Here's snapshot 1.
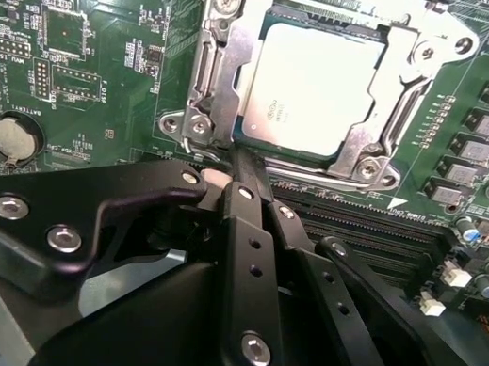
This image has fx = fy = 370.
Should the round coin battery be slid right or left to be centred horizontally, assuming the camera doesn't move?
right
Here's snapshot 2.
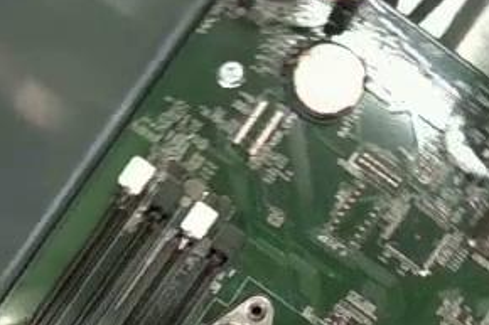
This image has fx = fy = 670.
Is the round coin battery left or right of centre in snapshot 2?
right
